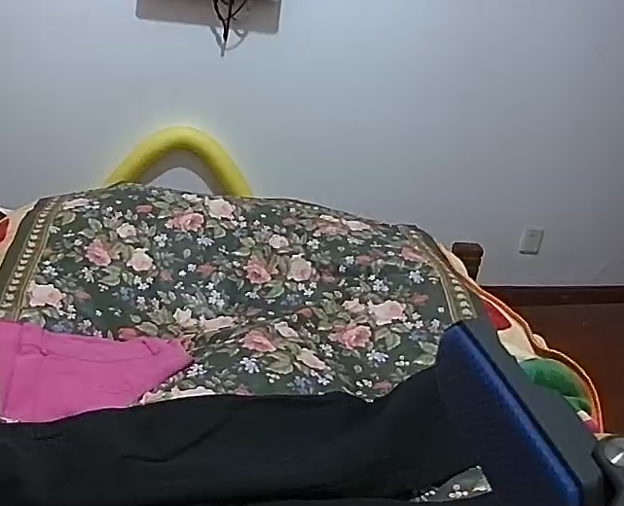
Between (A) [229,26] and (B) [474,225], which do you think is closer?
(A) [229,26]

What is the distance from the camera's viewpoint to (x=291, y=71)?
1.693 m

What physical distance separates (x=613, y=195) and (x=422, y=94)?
3.050ft

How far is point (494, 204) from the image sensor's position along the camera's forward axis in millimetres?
2010

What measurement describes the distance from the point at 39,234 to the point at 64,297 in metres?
0.172

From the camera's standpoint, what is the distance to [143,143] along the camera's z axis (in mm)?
1696

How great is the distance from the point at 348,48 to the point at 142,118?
64.7cm

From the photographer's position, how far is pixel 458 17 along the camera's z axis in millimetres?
1714

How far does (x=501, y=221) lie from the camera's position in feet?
6.713

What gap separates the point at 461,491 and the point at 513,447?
1.652ft

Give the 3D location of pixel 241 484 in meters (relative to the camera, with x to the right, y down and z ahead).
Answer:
(-0.050, 0.192, 0.468)

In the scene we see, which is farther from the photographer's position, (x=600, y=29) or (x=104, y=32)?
(x=600, y=29)

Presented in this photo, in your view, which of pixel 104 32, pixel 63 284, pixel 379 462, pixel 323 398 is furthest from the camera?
pixel 104 32

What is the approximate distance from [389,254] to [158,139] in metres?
0.974

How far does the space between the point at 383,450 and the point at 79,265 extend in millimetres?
555

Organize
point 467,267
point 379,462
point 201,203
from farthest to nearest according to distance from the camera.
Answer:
1. point 467,267
2. point 201,203
3. point 379,462

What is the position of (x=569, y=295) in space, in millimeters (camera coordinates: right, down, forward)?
(1043, 199, 2251)

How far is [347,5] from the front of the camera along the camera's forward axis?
1.640 meters

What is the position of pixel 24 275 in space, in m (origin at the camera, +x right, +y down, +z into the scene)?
(-0.420, 0.044, 0.812)

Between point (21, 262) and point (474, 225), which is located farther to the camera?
point (474, 225)

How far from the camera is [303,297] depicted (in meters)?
0.929

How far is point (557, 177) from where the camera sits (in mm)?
2018

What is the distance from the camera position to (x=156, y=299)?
880mm
